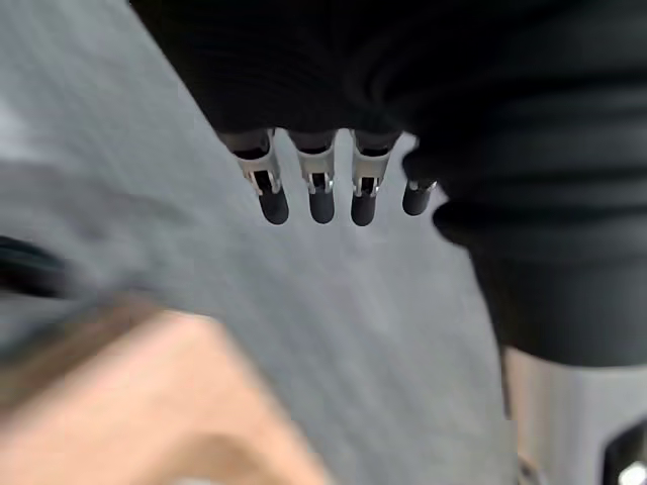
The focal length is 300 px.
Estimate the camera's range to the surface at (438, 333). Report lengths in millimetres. 626 mm
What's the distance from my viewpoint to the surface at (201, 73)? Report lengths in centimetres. 7.1 cm
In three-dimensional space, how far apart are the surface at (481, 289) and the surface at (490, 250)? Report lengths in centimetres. 1.5 cm
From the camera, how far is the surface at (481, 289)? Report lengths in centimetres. 7.1 cm
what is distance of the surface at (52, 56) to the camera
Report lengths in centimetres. 26.6 cm
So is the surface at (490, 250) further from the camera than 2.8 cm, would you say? yes
